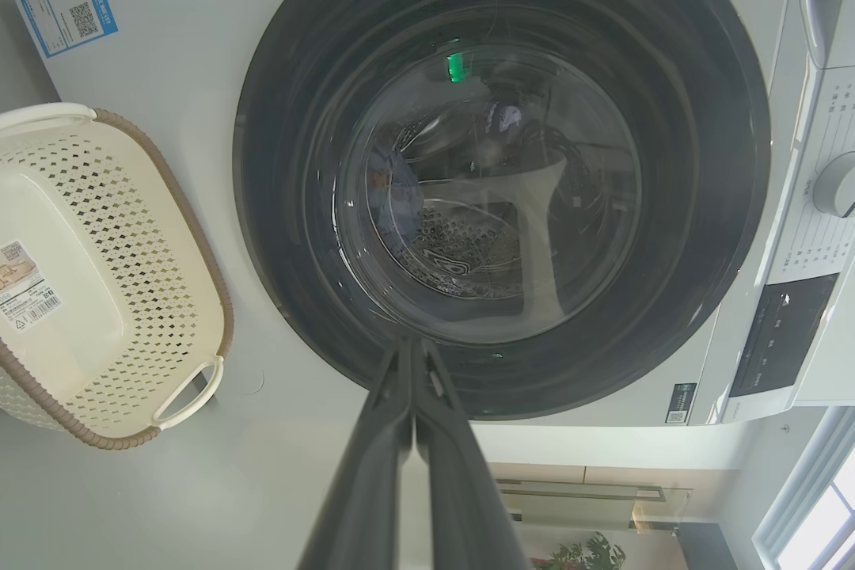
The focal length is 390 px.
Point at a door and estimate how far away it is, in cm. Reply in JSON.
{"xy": [291, 262], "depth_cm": 38.1}
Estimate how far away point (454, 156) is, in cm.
36.5
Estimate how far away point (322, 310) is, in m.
0.402
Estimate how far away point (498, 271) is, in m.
0.404
